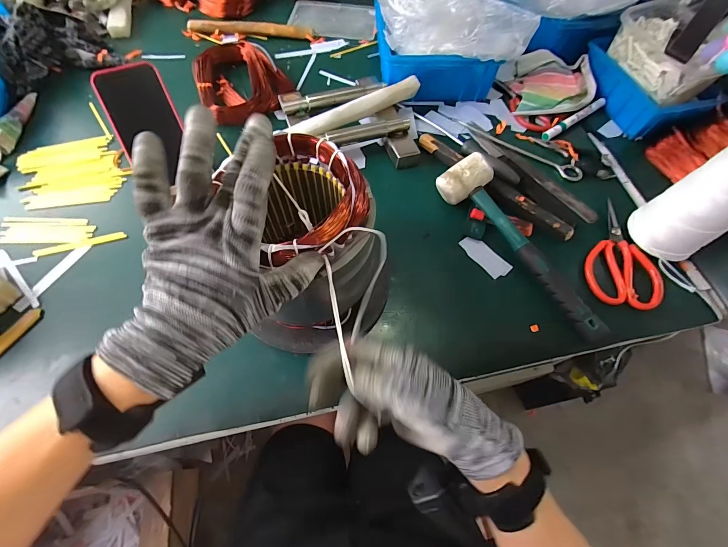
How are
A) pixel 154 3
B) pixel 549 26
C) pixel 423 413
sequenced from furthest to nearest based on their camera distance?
pixel 154 3
pixel 549 26
pixel 423 413

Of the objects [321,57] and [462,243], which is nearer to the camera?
[462,243]

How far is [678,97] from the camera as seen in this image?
0.51m

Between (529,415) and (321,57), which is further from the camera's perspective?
(529,415)

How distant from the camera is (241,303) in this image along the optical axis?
23.1cm

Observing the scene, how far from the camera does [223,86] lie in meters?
0.60

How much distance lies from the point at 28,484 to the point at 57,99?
27.18 inches

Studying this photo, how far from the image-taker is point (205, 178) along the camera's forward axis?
0.22 m

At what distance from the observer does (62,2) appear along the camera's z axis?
63.4cm

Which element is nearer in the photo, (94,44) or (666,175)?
(666,175)

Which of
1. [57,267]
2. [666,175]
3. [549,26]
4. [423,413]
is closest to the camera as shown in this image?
[423,413]

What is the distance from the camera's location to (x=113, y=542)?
0.72m

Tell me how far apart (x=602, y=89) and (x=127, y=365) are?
0.76 m

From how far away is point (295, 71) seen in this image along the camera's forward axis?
63.8cm

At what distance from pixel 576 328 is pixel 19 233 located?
72.8cm

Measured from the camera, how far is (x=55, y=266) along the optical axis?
1.412 feet

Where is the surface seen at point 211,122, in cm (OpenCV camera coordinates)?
(-9.7, -9.6, 21.6)

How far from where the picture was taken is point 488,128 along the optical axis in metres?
0.57

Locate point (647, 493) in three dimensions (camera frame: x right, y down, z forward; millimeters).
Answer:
(896, 696, 1067)

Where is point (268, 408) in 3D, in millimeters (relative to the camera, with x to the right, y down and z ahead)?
(-104, 147, 367)

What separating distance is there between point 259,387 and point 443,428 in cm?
22.0

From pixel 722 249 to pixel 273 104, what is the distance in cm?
78.5

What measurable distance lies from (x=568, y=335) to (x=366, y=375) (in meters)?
0.28
